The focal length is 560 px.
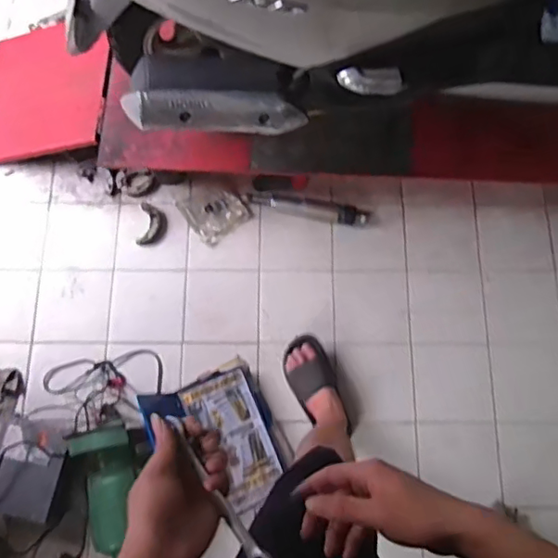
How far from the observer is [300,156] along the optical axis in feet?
5.112

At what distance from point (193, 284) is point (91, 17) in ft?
2.426

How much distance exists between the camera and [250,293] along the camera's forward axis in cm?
157.5

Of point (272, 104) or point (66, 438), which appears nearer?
point (272, 104)

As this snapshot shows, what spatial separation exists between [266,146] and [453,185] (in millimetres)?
571

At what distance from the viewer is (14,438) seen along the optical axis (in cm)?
138.4

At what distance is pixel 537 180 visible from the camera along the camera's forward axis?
5.124 ft

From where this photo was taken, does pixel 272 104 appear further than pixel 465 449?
No

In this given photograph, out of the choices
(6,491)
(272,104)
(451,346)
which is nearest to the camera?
(272,104)

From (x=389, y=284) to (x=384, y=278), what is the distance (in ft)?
0.071

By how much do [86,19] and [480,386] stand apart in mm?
1269

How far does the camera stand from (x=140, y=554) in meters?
0.464

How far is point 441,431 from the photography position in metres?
1.459

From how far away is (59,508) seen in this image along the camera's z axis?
135.7 centimetres

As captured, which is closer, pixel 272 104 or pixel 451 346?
pixel 272 104

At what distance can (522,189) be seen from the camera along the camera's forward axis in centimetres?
163.3

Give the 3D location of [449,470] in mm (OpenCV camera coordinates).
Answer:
(431, 484, 1424)

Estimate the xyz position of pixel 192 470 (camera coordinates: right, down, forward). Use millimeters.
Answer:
(-80, 177, 522)

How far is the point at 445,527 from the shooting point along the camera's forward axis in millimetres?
462

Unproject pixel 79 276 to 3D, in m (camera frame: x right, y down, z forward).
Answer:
(-0.570, -0.007, 1.606)

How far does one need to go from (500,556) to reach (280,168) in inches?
48.61

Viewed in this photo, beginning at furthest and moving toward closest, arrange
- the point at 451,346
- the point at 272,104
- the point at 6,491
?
the point at 451,346 > the point at 6,491 > the point at 272,104

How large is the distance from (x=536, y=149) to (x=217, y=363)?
101.2 centimetres
